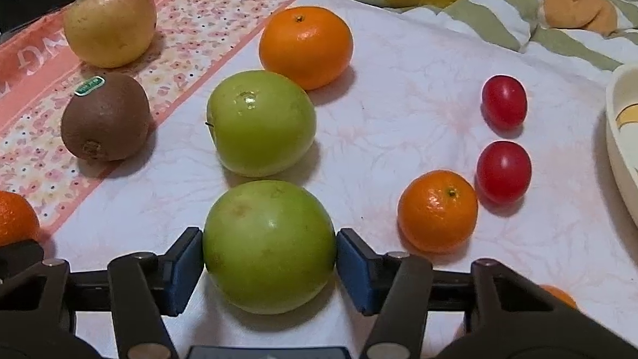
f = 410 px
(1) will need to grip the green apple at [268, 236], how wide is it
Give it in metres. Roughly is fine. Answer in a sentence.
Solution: The width of the green apple at [268, 236] is 0.05 m.
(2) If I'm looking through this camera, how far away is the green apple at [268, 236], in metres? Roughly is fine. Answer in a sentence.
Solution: The depth of the green apple at [268, 236] is 0.13 m.
